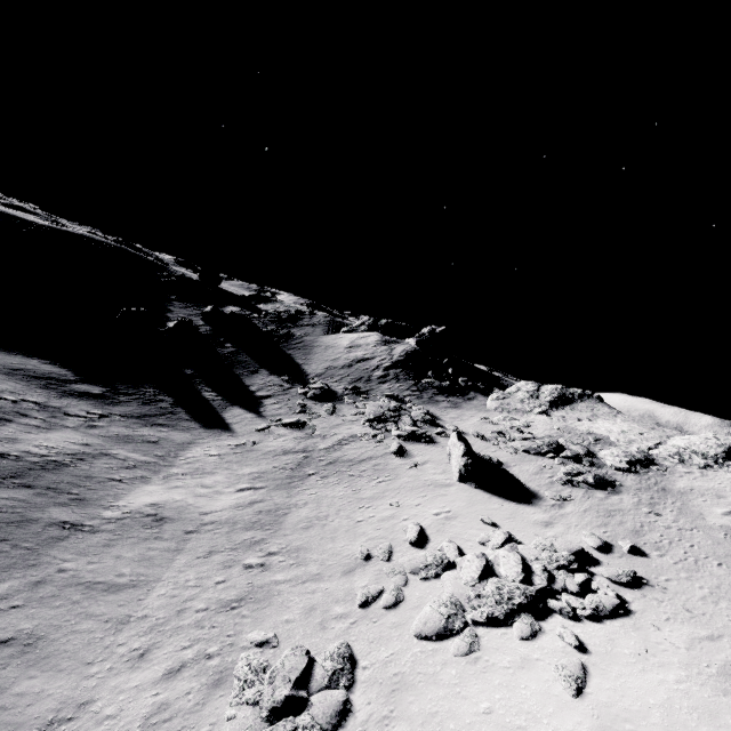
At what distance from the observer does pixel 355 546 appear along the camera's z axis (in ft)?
48.7

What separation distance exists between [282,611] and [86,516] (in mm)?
8701

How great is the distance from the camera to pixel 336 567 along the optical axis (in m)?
13.6

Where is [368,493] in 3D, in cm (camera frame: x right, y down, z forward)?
(15, 655, 1862)

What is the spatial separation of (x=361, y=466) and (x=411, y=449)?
11.9ft

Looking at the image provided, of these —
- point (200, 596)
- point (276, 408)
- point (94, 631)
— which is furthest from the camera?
point (276, 408)

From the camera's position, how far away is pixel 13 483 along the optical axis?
14039mm

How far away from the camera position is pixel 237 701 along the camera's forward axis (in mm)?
8438

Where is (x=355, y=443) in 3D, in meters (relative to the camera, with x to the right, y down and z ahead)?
(-0.64, 5.13, 23.95)

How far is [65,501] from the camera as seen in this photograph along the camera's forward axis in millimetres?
14234

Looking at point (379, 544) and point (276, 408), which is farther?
point (276, 408)

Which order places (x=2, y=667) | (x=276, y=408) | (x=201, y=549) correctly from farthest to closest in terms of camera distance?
(x=276, y=408), (x=201, y=549), (x=2, y=667)

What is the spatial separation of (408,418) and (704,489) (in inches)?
640

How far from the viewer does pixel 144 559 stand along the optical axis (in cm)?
1269

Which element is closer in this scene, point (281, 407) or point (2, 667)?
point (2, 667)

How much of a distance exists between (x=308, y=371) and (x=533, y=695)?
28.5 meters

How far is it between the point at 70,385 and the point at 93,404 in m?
2.86

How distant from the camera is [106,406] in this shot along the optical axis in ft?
76.6

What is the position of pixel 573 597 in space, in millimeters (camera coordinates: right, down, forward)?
(6358, 7090, 11148)

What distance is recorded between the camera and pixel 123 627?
399 inches

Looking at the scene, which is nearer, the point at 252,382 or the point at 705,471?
the point at 705,471

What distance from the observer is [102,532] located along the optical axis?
13.4 metres

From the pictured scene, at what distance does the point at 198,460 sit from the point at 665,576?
21160 mm
